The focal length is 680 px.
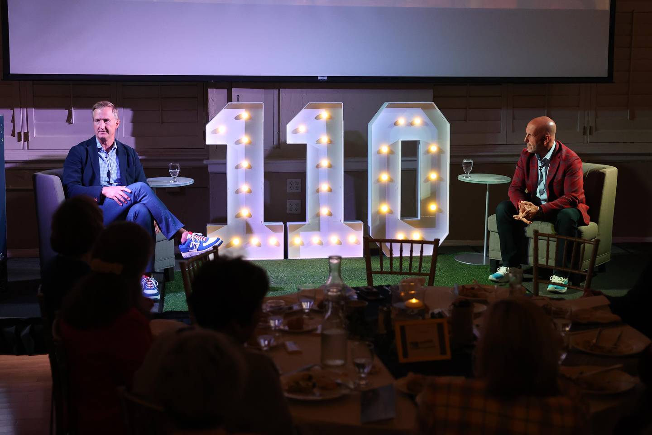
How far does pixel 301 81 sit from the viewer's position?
5.41m

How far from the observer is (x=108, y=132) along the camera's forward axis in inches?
182

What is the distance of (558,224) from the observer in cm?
475

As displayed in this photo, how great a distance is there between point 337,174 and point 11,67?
264 cm

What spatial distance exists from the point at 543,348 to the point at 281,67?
14.2 ft

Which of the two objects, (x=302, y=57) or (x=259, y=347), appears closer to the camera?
(x=259, y=347)

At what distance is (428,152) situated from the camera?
17.2 feet

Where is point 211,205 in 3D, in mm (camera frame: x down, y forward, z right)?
(-103, 5574, -942)

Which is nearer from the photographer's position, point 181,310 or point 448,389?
point 448,389

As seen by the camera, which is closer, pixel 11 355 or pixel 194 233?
pixel 11 355

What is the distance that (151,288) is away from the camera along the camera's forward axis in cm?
443

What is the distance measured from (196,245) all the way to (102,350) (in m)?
2.93

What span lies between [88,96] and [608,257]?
4349 mm

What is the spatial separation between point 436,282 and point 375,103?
1.66 metres

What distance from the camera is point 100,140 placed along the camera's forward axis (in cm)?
463

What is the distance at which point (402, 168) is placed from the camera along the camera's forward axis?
582cm

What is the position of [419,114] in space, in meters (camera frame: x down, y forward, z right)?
(-0.79, 5.20, 0.72)

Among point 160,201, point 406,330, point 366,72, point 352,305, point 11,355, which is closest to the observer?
point 406,330

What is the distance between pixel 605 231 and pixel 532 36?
5.80ft

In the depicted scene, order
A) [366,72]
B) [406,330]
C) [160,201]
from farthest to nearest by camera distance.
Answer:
[366,72] > [160,201] > [406,330]

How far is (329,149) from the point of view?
5.13 metres

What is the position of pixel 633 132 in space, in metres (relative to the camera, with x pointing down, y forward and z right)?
(-0.77, 6.15, 2.80)

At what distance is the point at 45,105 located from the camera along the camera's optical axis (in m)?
5.59
